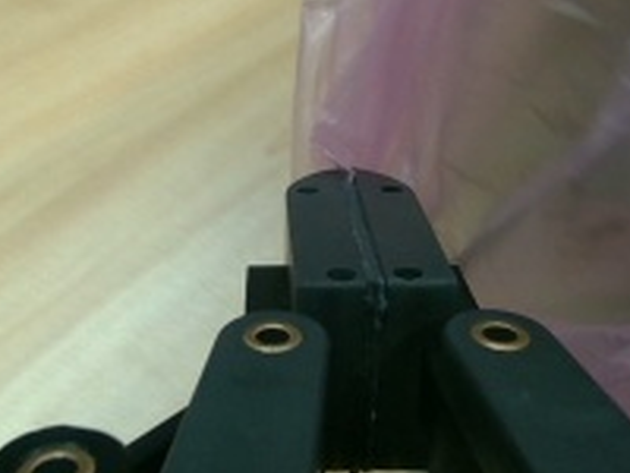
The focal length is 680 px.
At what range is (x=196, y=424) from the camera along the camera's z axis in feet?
0.207

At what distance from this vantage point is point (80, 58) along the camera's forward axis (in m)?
0.287

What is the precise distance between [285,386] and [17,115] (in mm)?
234

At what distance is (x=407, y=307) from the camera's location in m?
0.087

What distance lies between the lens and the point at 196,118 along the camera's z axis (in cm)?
27.6

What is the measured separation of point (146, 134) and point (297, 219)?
177 mm

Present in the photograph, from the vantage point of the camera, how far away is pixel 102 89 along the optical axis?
27.7cm

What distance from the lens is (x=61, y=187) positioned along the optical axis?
0.246 m

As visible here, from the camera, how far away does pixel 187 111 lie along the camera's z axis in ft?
0.909

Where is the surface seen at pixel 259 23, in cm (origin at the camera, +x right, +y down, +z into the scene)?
(-2.6, -10.1, 31.9)

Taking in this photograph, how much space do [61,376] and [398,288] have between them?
0.495 feet

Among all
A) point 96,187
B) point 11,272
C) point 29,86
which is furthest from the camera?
point 29,86

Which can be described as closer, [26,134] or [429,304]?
[429,304]

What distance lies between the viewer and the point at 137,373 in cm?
20.9

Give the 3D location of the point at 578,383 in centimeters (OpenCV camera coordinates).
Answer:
(2.6, 1.4, 6.9)

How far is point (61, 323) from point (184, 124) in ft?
0.320

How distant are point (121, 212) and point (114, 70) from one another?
0.251 ft

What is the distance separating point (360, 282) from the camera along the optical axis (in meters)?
0.087

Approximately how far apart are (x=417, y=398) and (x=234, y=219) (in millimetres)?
168

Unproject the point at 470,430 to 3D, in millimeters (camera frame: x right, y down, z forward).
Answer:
(16, 20, 70)

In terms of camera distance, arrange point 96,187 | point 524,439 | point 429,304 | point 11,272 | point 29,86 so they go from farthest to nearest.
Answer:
point 29,86 → point 96,187 → point 11,272 → point 429,304 → point 524,439

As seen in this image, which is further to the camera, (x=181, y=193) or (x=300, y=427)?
(x=181, y=193)
